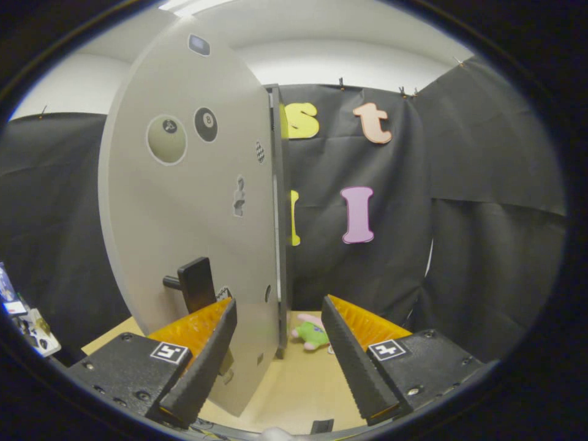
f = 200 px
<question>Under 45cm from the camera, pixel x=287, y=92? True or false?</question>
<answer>False</answer>
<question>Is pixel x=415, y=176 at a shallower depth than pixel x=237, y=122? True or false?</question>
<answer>False</answer>
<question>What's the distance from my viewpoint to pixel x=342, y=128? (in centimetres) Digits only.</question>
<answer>86.7</answer>
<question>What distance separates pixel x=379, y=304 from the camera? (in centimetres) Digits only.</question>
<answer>98.5</answer>
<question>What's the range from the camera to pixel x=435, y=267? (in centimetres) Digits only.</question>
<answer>80.9</answer>
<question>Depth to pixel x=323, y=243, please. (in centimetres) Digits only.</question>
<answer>94.4</answer>
